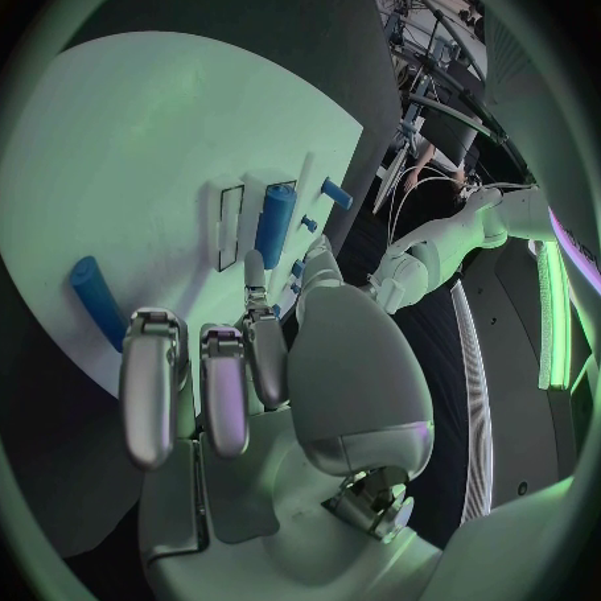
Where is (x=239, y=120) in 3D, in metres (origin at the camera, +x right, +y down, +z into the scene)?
(-0.035, -0.087, 0.083)

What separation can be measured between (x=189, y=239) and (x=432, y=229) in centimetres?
42.5

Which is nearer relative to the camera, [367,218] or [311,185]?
[311,185]

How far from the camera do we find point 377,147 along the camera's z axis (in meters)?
0.385

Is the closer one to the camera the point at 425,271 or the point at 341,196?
the point at 341,196

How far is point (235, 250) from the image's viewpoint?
13.3 cm

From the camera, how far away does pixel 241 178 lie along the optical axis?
4.34 inches

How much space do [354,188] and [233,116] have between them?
414 mm

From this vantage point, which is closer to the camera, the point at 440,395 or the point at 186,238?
the point at 186,238

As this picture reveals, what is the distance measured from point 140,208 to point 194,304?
0.086 metres

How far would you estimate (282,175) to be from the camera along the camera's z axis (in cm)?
13.4

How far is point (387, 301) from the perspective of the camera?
0.307 meters

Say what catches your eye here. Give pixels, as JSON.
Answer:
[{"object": "blue cylinder", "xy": [97, 300]}]

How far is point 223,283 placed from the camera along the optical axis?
0.529 feet

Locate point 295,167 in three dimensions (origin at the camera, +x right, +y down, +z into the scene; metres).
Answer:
(-0.004, -0.105, 0.157)

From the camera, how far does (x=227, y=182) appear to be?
0.312ft

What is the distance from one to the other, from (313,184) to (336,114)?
0.074 metres

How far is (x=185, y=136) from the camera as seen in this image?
0.205 ft
